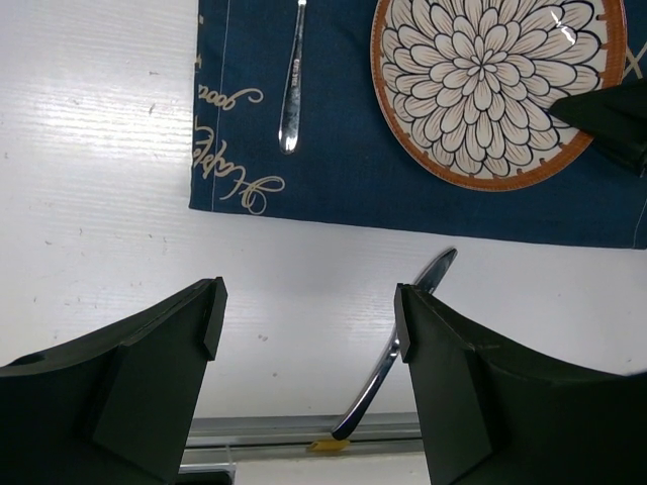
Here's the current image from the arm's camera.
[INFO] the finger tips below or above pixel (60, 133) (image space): below
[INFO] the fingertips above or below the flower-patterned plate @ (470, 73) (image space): below
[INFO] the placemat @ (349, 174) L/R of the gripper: right
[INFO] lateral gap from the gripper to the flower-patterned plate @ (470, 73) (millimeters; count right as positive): 125
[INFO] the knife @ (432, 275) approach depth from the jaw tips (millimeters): 138
